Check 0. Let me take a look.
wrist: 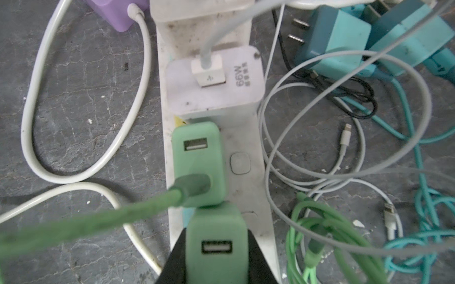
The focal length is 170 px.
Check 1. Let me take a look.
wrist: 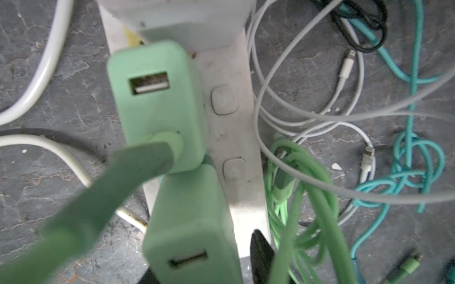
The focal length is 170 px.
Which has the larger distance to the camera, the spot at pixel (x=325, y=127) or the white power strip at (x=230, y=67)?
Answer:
The spot at pixel (x=325, y=127)
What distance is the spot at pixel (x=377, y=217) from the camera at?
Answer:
~15.5 centimetres
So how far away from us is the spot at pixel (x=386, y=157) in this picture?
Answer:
~15.7 centimetres
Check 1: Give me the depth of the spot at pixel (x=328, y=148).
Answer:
~14.9 centimetres
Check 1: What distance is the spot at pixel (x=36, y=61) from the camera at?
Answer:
~11.0 centimetres
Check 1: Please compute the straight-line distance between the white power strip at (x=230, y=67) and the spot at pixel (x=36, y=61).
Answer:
~13.6 centimetres
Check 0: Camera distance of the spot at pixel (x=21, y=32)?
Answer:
~18.0 centimetres
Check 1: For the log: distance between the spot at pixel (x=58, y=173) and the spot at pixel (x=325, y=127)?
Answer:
~21.4 centimetres
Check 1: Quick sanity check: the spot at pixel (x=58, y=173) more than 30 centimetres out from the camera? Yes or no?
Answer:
No
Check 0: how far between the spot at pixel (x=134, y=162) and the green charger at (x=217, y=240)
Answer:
~12.7 centimetres
